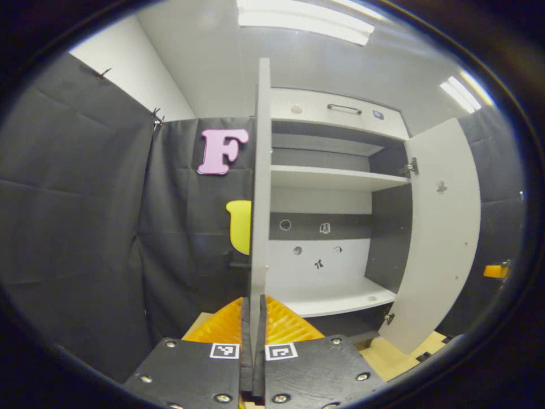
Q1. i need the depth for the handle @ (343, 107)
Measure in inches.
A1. 19.8 in.

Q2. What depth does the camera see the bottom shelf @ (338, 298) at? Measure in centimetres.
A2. 59.7 cm.

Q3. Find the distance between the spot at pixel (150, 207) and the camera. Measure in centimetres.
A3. 84.7 cm.

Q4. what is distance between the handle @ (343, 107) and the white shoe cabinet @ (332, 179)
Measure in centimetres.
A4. 29.0 cm.

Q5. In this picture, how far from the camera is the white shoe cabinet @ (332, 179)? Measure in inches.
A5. 21.9 in.

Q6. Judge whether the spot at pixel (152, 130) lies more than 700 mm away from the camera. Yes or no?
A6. Yes.

